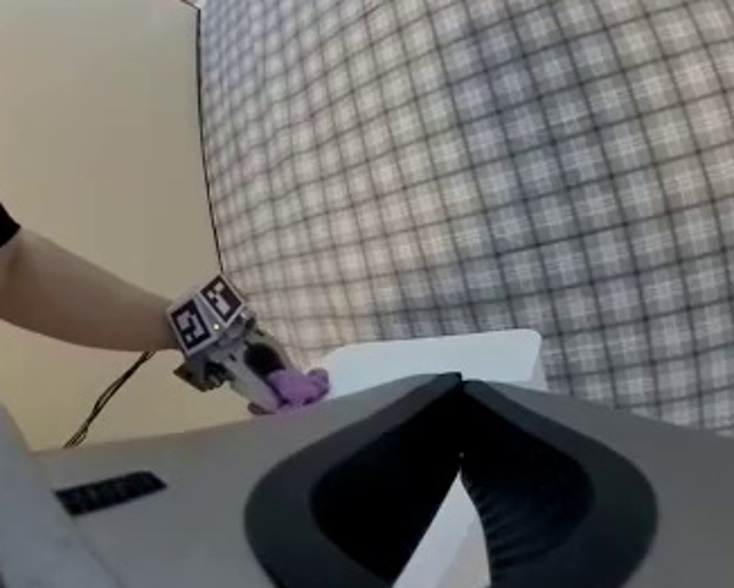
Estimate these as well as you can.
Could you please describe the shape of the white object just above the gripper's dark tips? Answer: It looks roughly rectangular with rounded corners.
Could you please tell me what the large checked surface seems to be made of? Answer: Woven fabric, it seems
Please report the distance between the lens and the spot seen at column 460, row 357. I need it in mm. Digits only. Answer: 466
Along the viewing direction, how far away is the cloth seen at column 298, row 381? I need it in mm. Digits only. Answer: 465
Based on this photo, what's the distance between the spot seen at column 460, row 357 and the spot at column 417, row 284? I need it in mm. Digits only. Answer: 250
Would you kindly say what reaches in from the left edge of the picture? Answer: A person's bare arm
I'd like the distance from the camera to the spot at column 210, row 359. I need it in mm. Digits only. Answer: 447
